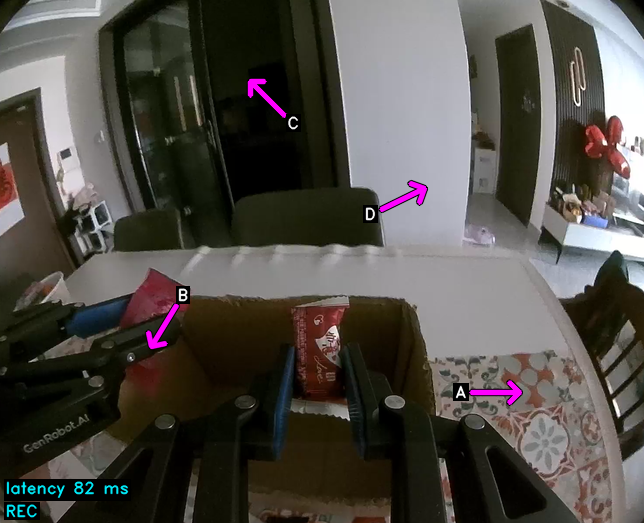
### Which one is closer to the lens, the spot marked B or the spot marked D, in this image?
spot marked B

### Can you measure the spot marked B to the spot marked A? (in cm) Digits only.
37.2

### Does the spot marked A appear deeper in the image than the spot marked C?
no

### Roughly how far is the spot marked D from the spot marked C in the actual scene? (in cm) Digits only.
108.8

